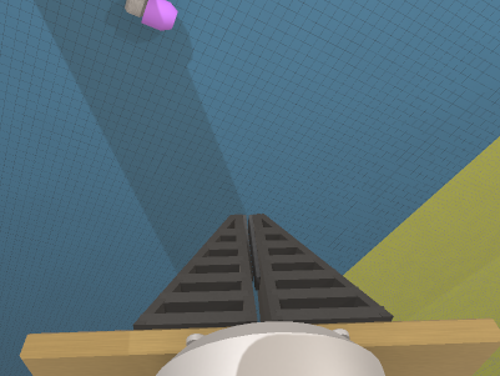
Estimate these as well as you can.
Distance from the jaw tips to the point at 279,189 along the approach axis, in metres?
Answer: Roughly 0.197 m.
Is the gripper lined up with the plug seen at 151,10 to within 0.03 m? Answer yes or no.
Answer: no
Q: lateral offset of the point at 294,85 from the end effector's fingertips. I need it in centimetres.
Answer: Estimate: 6.2 cm to the right.
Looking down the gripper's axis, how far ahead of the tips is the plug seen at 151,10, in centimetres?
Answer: Around 17.7 cm forward.
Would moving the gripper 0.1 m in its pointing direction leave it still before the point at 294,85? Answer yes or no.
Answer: yes
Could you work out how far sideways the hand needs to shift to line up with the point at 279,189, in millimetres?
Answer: Best guess: 61 mm to the right.
